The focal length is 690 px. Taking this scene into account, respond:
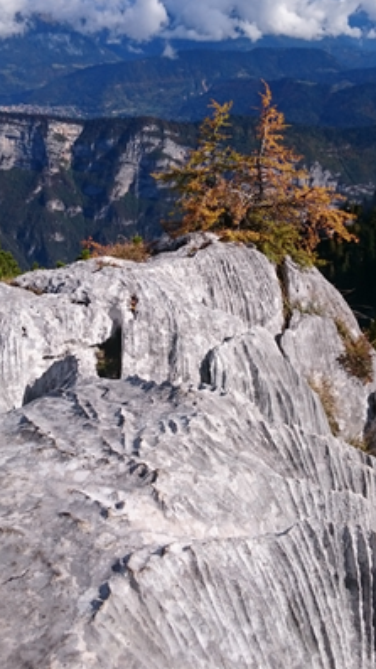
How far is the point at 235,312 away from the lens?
784 inches

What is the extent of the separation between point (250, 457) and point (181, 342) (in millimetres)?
5551

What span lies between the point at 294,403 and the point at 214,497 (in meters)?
6.21

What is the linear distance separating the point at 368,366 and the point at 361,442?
294 cm

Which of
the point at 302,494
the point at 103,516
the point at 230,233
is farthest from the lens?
the point at 230,233

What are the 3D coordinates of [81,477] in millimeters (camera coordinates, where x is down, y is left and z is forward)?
(2197, 1635, 10684)

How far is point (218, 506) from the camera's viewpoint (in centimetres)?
1079

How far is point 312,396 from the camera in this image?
1781cm

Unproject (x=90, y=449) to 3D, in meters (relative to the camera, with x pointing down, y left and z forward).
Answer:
(1.88, 1.61, 11.42)

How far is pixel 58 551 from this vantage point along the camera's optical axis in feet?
29.5

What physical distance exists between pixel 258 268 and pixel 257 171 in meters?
3.84

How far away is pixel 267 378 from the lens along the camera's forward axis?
1661 cm

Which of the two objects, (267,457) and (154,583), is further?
(267,457)

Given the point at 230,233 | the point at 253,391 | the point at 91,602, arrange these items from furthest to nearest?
1. the point at 230,233
2. the point at 253,391
3. the point at 91,602

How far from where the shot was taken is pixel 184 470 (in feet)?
36.6

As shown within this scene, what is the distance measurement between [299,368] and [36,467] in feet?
34.1

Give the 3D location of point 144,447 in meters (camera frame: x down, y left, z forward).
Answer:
(1.87, 0.73, 11.50)

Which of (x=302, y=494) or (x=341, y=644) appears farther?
(x=302, y=494)

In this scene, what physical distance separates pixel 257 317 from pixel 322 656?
11428 millimetres

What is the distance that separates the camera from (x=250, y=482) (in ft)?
37.7

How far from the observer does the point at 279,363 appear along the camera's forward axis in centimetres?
1743

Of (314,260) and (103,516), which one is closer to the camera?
(103,516)

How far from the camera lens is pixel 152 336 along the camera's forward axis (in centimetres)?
1738
